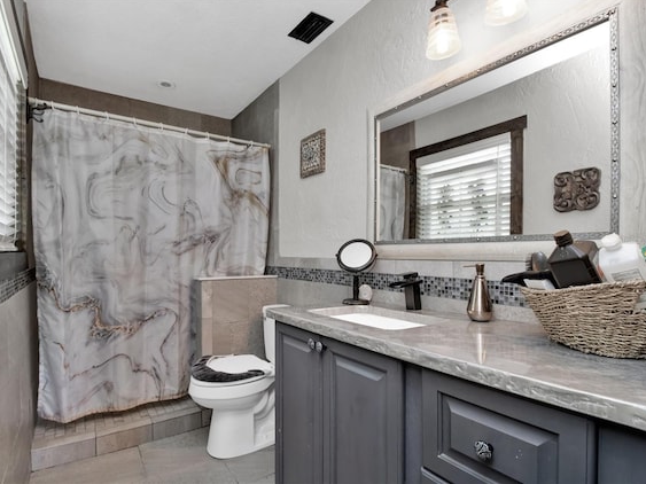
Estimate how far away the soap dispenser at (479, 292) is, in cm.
123.0
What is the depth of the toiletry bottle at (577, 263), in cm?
81.5
